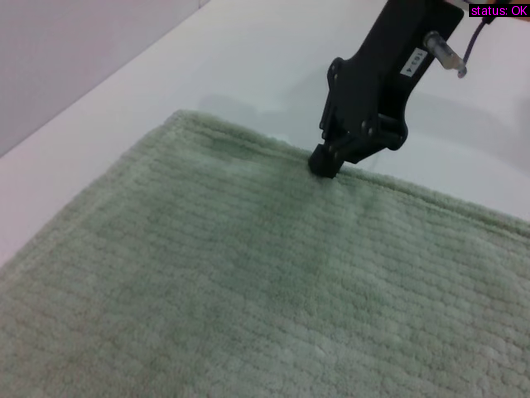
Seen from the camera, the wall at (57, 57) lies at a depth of forty centimetres.
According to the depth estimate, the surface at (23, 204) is thirty-five centimetres from the camera.
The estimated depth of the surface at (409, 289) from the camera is thirty-one centimetres.
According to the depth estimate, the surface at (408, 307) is thirty centimetres from the camera.
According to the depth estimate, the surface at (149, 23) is forty-nine centimetres from the camera.
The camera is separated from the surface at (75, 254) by thirty-one centimetres.
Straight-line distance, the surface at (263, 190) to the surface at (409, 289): twelve centimetres.
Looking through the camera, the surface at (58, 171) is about thirty-seven centimetres away.
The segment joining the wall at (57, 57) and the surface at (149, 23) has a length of twelve centimetres.
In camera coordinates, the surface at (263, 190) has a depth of thirty-six centimetres.
